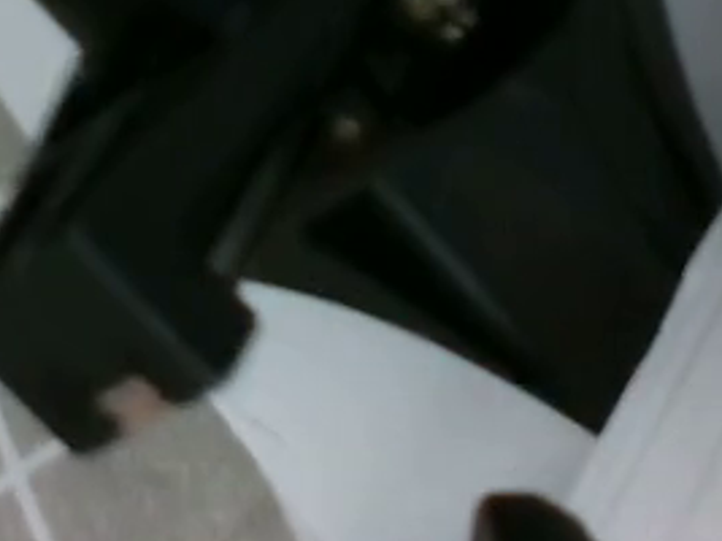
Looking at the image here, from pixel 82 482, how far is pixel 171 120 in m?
0.148

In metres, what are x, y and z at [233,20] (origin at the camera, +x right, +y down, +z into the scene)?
(-0.011, -0.022, 0.144)

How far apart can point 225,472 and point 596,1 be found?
12.0 cm

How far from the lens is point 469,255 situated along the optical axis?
0.166 m

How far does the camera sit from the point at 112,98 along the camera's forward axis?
0.490 feet

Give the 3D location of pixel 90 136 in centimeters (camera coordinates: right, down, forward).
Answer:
(-2.4, -1.2, 14.4)

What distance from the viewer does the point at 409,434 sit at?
0.246m

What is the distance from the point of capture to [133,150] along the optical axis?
13.1 centimetres

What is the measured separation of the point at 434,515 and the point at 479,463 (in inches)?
0.40

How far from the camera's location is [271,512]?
0.836ft

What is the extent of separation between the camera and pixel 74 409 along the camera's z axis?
13.3 centimetres

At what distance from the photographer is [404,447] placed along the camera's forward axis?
24.6 centimetres

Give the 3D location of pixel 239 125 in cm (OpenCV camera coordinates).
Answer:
(-1.0, -1.2, 13.6)

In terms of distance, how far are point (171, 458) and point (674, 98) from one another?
0.389 ft

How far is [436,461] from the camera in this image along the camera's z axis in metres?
0.243

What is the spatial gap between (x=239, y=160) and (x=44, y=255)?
2.1cm

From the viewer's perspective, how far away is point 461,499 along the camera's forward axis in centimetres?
24.0
